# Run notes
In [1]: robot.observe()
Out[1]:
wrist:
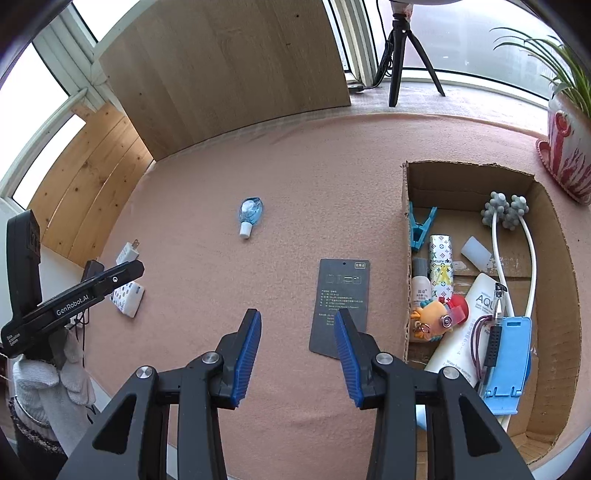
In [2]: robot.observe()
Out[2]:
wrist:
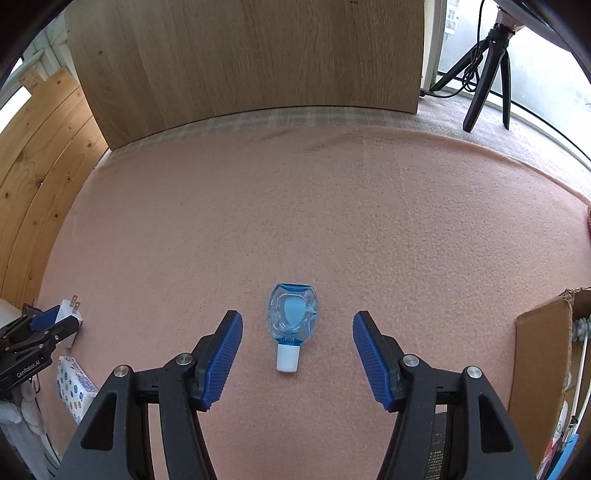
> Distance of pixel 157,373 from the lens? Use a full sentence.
As far as I can tell, pixel 157,373 is 65 millimetres from the camera.
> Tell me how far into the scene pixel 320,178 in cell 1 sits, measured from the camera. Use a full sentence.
From the lens, pixel 320,178 in cell 1 is about 286 millimetres away.
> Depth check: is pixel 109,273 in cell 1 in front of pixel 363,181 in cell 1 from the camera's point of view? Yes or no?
yes
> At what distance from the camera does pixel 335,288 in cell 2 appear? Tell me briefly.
The scene depth at pixel 335,288 in cell 2 is 152 millimetres.
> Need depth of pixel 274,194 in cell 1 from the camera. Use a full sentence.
Pixel 274,194 in cell 1 lies at roughly 299 millimetres from the camera.
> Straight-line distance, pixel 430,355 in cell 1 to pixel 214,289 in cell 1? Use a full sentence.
The distance separating pixel 430,355 in cell 1 and pixel 214,289 in cell 1 is roughly 239 millimetres.
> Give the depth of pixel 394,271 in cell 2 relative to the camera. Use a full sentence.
The camera sees pixel 394,271 in cell 2 at a depth of 151 millimetres.
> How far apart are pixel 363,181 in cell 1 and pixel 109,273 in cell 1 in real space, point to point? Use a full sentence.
The Euclidean distance from pixel 363,181 in cell 1 to pixel 109,273 in cell 1 measures 298 millimetres.
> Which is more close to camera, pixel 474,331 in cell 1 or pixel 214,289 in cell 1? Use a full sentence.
When pixel 474,331 in cell 1 and pixel 214,289 in cell 1 are compared by distance to the camera, the closer is pixel 474,331 in cell 1.
